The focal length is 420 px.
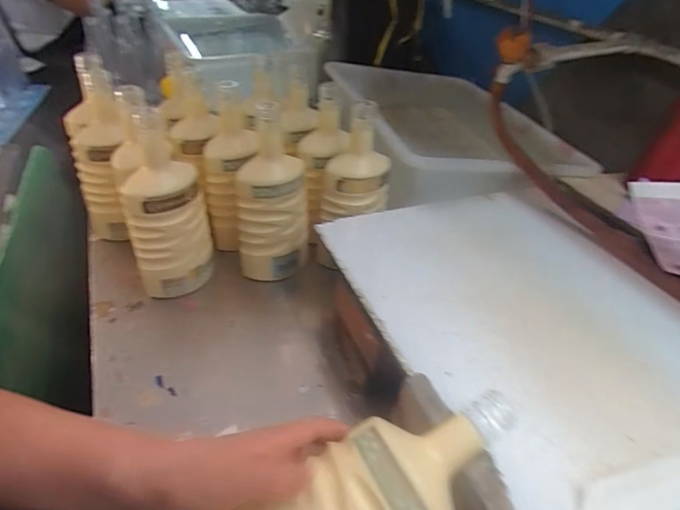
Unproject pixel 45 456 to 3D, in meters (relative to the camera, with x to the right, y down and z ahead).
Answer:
(-0.217, 0.148, 0.308)

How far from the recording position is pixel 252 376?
0.508m

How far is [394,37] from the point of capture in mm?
724

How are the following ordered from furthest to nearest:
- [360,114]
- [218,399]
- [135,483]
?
[360,114], [218,399], [135,483]

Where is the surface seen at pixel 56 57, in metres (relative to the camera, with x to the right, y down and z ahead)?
(-0.766, -0.534, 1.133)

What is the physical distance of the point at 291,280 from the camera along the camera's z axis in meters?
0.666

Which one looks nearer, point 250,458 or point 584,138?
point 250,458

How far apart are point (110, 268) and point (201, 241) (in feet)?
0.538

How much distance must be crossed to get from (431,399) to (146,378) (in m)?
0.340

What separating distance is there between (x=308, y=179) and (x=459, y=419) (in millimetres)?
413

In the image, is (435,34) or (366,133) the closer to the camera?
(366,133)

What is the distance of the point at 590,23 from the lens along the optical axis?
0.729m

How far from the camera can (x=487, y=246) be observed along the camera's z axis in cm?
52.2

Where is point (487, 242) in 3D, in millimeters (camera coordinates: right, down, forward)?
(186, -15, 527)

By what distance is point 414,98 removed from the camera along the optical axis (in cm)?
88.0

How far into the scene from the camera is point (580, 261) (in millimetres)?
526

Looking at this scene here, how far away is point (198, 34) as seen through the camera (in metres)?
1.207

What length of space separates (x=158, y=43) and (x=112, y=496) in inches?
36.58

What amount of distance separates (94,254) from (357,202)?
1.330 ft

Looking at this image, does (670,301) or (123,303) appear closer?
(670,301)

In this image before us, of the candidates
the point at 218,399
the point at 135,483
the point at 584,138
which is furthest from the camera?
the point at 584,138

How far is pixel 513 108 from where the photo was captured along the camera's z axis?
2.813ft

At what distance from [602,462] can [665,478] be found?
46mm
